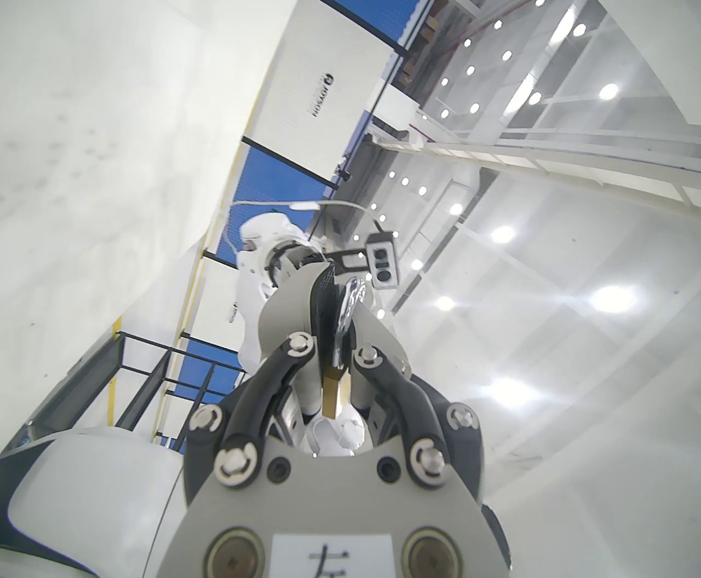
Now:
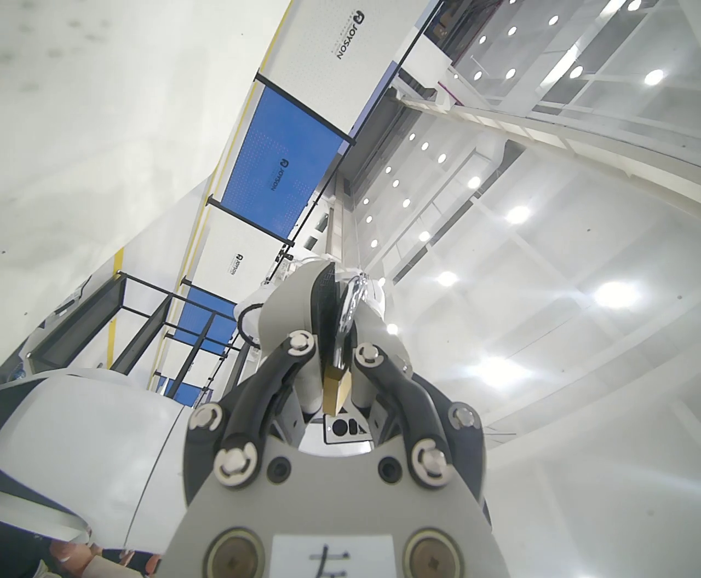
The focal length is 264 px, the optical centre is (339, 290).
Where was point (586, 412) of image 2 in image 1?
[608, 423]
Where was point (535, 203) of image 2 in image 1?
[518, 221]
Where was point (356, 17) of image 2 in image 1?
[326, 80]
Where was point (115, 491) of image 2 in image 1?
[126, 545]
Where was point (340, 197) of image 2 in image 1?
[331, 237]
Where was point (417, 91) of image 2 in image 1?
[391, 134]
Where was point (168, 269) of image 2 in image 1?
[166, 324]
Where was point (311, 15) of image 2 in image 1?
[285, 81]
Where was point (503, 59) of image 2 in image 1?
[465, 96]
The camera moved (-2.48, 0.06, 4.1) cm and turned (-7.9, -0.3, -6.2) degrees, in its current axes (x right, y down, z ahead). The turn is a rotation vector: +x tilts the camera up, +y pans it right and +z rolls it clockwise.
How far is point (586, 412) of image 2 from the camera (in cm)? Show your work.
Match in image 1: (608, 423)
Lens distortion: too large to triangulate
Estimated depth ≈ 551.4 cm
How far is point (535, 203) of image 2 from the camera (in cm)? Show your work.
Match in image 1: (518, 221)
Lens distortion: too large to triangulate
Estimated depth ≈ 800.2 cm
